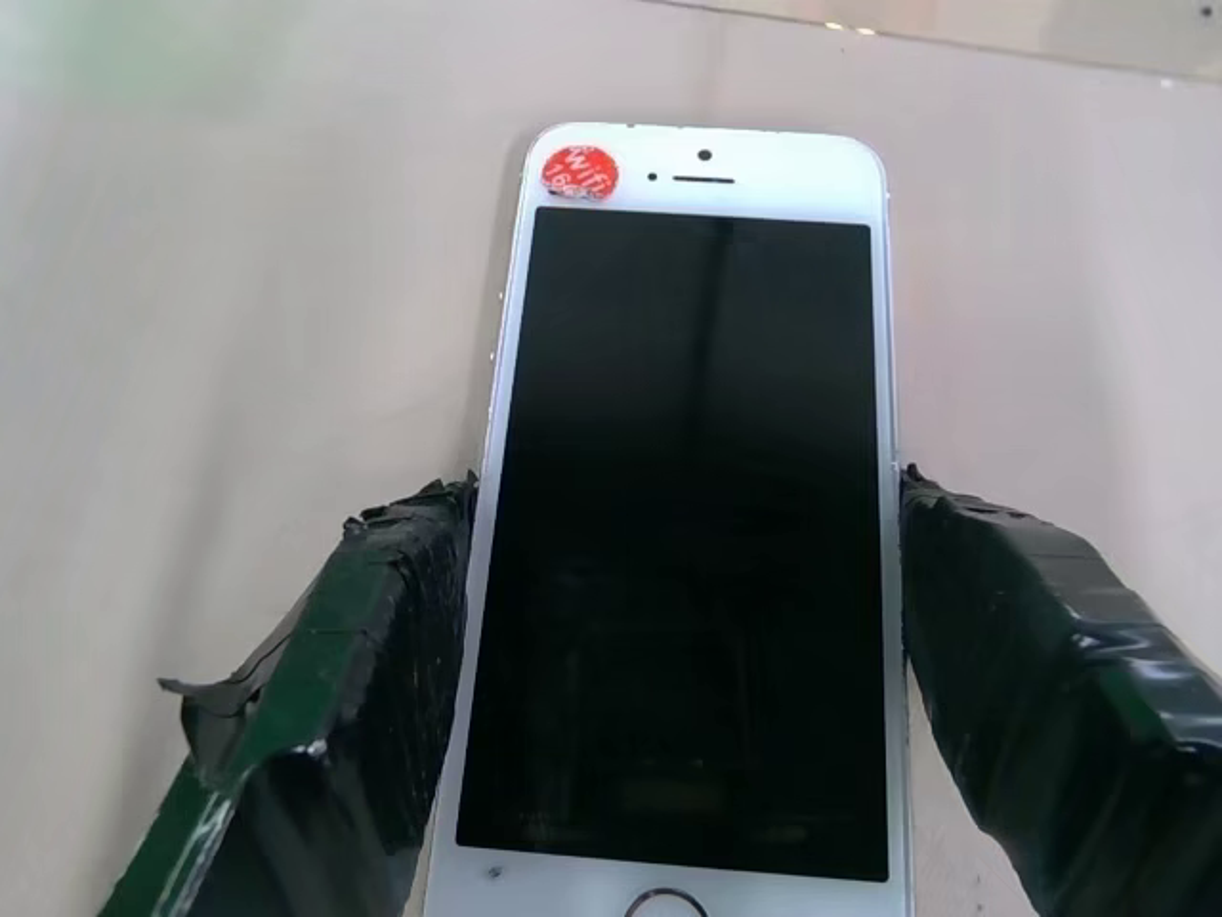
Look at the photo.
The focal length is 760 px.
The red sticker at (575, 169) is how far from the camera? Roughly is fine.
12 centimeters.

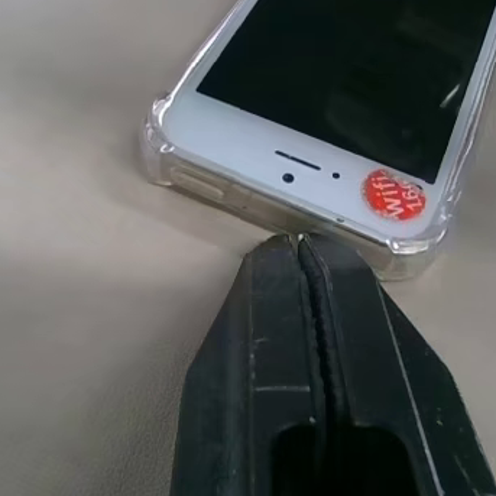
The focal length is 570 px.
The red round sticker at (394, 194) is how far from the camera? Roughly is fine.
11 centimeters.

